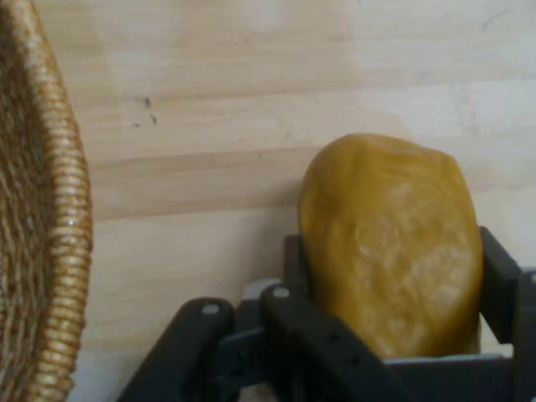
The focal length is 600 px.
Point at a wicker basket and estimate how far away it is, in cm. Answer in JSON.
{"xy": [28, 224], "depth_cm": 21.5}
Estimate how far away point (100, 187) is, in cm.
23.6
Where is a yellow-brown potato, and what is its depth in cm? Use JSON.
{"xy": [391, 238], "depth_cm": 15.5}
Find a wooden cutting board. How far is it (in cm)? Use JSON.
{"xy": [306, 55], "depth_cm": 25.8}
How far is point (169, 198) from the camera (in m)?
0.236
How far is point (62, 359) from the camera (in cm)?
14.9
